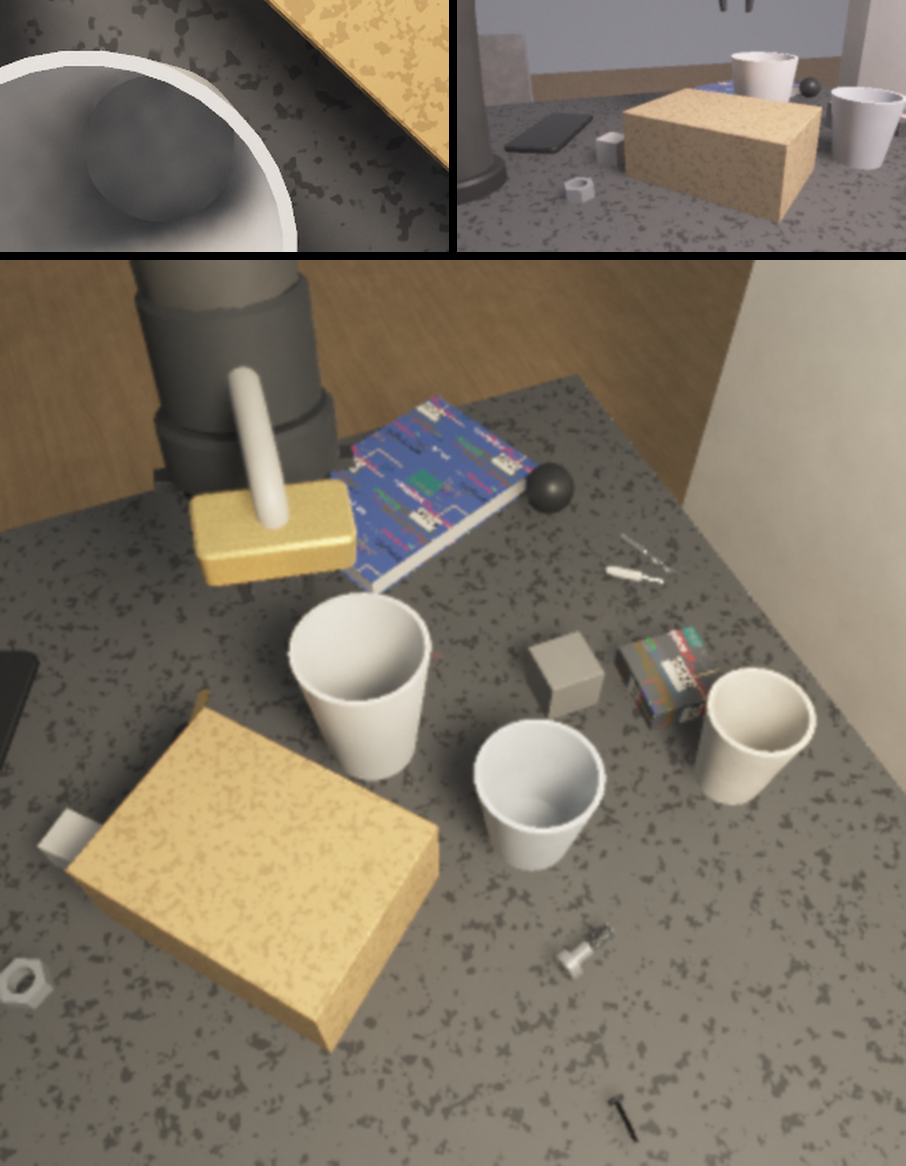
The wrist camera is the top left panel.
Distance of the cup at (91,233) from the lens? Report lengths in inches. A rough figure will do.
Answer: around 9 in
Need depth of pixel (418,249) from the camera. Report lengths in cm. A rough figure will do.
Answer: around 27 cm
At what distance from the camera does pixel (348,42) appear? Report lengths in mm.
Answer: around 183 mm
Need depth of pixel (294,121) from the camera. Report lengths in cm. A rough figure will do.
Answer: around 26 cm
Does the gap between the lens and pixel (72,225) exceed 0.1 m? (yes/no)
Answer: yes
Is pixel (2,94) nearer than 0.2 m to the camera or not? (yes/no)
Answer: yes
